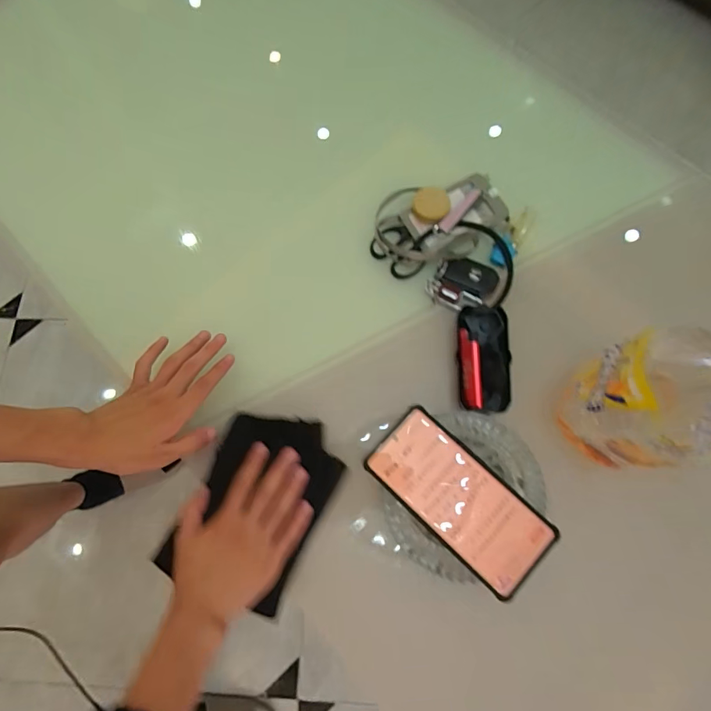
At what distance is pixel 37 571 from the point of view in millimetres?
834

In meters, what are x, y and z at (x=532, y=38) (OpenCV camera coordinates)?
(0.443, -0.794, 1.051)

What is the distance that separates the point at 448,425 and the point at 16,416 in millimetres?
368

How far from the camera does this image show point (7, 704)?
2.555 ft

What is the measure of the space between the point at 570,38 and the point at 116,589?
1.664m

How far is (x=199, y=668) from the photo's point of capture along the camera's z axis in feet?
1.043

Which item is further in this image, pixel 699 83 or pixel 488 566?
pixel 699 83

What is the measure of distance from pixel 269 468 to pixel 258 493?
25mm

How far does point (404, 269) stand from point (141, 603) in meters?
0.860

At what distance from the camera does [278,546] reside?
1.280 ft

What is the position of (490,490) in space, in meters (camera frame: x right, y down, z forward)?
(0.120, 0.120, 0.373)

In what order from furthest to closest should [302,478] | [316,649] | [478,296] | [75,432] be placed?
[316,649], [478,296], [302,478], [75,432]

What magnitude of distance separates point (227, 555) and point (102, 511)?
66.4 cm

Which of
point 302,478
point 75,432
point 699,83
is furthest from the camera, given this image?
point 699,83

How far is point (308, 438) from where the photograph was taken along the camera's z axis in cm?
42.3

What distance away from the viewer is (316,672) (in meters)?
0.785

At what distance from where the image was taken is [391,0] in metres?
0.656

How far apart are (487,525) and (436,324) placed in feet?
0.673

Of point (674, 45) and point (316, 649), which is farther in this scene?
point (674, 45)

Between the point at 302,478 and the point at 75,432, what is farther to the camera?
the point at 302,478

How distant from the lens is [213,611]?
351 mm

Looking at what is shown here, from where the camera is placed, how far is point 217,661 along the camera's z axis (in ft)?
2.642

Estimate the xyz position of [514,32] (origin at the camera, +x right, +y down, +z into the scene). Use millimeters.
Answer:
(415, -842, 1096)
